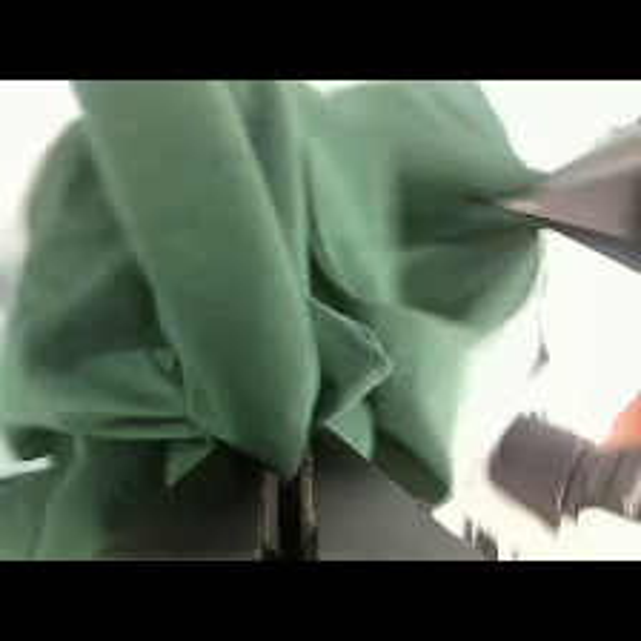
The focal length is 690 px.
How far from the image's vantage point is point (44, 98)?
0.788 ft

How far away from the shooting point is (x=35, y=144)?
24.4cm
